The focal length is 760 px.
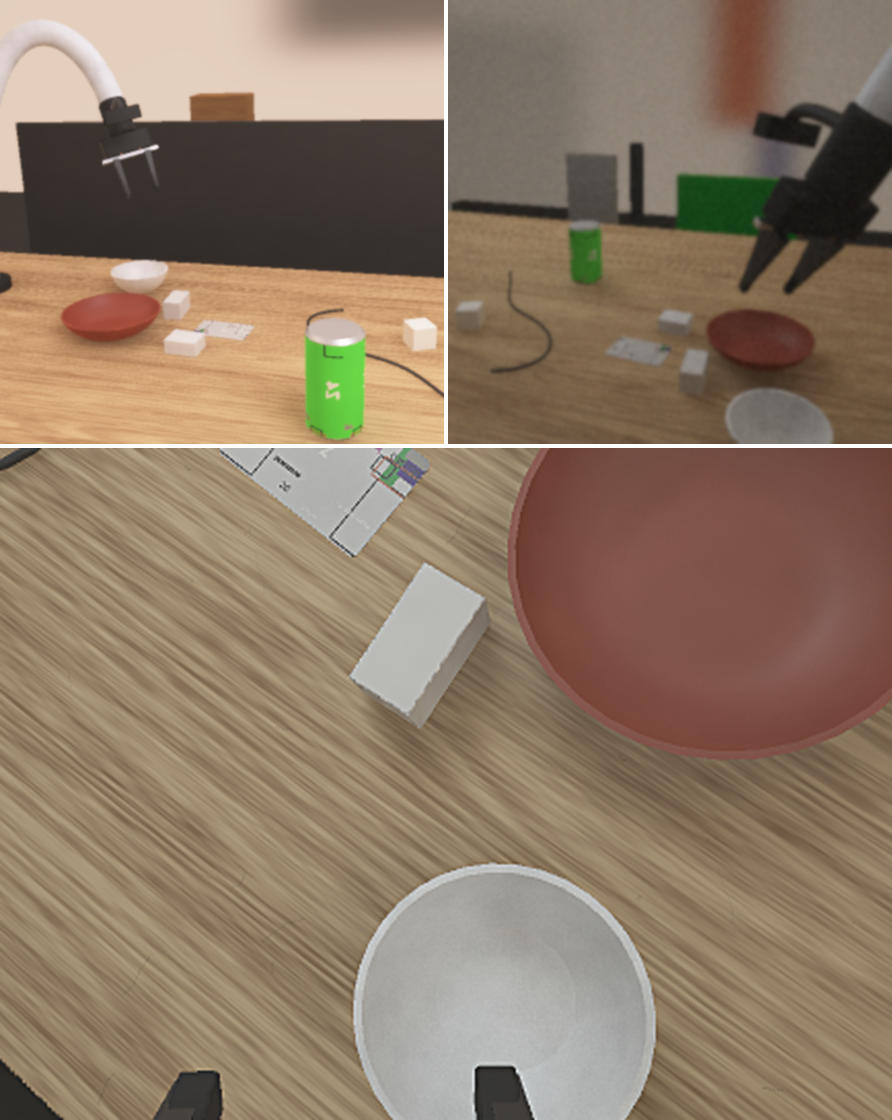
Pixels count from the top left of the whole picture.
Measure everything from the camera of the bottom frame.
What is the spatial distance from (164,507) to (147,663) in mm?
74

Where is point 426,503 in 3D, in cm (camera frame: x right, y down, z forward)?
(-0.9, -12.1, 32.9)

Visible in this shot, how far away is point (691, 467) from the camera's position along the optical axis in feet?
1.016

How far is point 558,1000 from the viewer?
0.296 meters

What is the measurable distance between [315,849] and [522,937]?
0.306 feet

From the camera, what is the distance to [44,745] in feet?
1.119

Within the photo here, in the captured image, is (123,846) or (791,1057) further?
(123,846)

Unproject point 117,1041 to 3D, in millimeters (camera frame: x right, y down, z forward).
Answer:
(-140, 110, 321)

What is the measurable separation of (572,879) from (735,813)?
67 millimetres

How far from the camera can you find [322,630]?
0.329m

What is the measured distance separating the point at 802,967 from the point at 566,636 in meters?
0.153

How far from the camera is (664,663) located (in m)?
0.305

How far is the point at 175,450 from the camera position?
1.143ft

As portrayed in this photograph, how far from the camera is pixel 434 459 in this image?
331 millimetres

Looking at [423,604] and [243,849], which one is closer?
[423,604]

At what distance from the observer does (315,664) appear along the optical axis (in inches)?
12.92

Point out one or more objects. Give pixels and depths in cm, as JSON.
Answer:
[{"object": "block", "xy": [423, 644], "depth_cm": 29.2}, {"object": "card", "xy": [325, 461], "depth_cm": 33.7}, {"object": "bowl", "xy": [505, 1004], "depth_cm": 29.9}]
